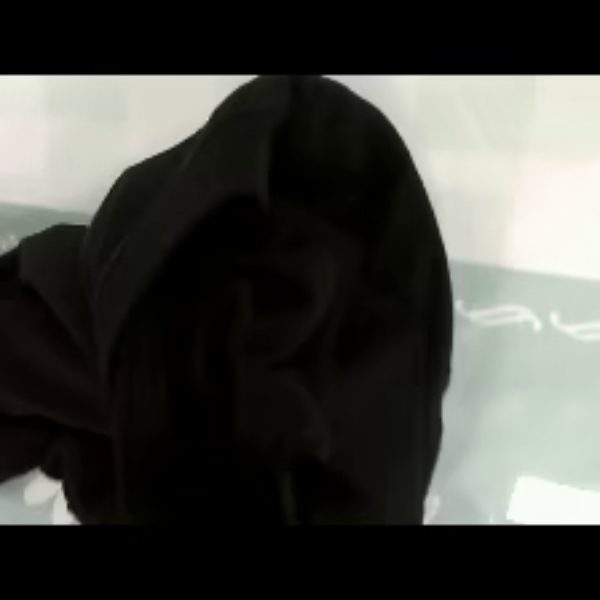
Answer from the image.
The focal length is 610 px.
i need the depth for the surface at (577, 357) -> 245 mm
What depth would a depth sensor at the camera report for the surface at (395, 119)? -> 231 mm
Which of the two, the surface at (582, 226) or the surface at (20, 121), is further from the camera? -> the surface at (20, 121)
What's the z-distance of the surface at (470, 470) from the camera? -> 280 mm
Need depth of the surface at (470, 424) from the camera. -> 270 mm
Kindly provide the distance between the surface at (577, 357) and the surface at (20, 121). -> 259 mm
